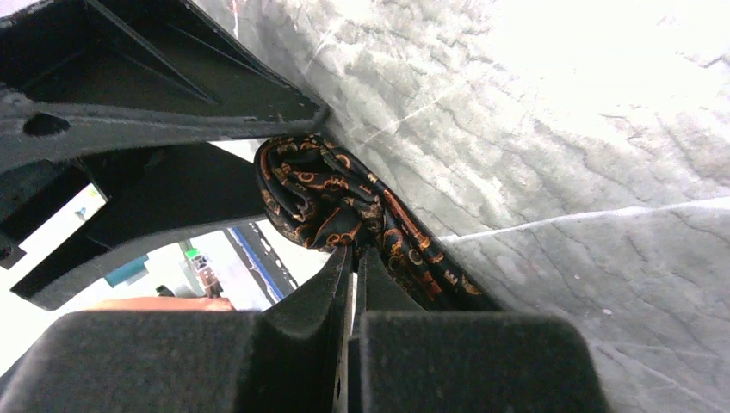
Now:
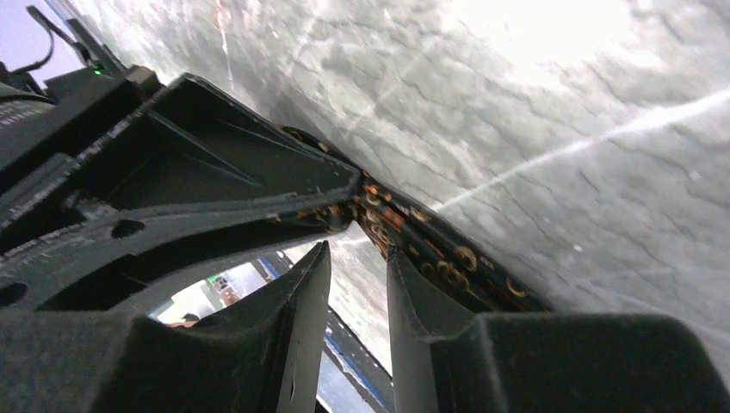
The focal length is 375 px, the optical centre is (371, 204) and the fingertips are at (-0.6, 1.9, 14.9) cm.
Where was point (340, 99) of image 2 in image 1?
[360, 108]
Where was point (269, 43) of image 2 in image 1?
[287, 35]
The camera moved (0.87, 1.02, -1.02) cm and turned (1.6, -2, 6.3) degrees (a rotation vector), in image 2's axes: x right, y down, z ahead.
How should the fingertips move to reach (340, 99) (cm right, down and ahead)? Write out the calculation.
Match in image 1: (360, 108)
Lens distortion: small
Without the rotation = (360, 108) rotated by (-1.6, 2, -6.3) degrees = (363, 120)
Shift in x = 363 − 340 = 23 px
Pixels from centre = 363 − 371 = -8 px
Depth = (focal length × move right − pixels from centre × move ahead) / shift = (375 × 0.87 − (-8) × (-1.02)) / 23 = (326.25 − 8.16) / 23 = 318.09 / 23 = 13.8 cm
Right of the camera = (x − centre x) × depth / focal length = (340 − 371) × 13.8 / 375 = -1.1 cm
Down from the camera = (y − centre y) × depth / focal length = (99 − 204) × 13.8 / 375 = -3.9 cm
Offset = (right, down, depth) − fingertips = (-1.1, -3.9, 13.8) − (-0.6, 1.9, 14.9) = (-0.5, -5.8, -1.1) cm
Between the fingers? no
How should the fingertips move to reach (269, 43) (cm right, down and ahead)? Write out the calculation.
Match in image 1: (287, 35)
Lens distortion: small
Without the rotation = (287, 35) rotated by (-1.6, 2, -6.3) degrees = (284, 58)
Shift in x = 284 − 269 = 15 px
Pixels from centre = 284 − 371 = -87 px
Depth = (focal length × move right − pixels from centre × move ahead) / shift = (375 × 0.87 − (-87) × (-1.02)) / 15 = (326.25 − 88.74) / 15 = 237.51 / 15 = 15.8 cm
Right of the camera = (x − centre x) × depth / focal length = (269 − 371) × 15.8 / 375 = -4.3 cm
Down from the camera = (y − centre y) × depth / focal length = (43 − 204) × 15.8 / 375 = -6.8 cm
Offset = (right, down, depth) − fingertips = (-4.3, -6.8, 15.8) − (-0.6, 1.9, 14.9) = (-3.7, -8.7, 0.9) cm
Between the fingers? no
